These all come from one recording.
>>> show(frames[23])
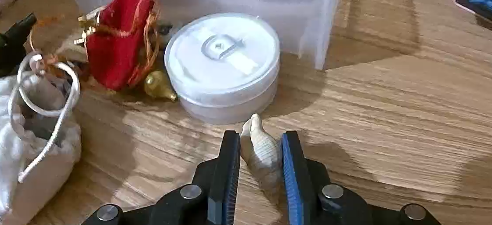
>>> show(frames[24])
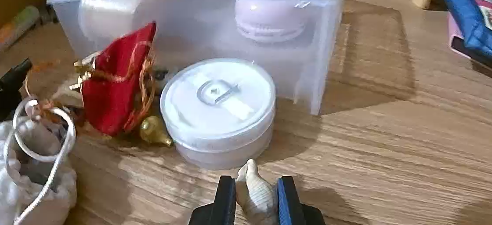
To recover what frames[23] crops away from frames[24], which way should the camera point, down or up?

up

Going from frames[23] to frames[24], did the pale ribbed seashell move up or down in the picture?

down

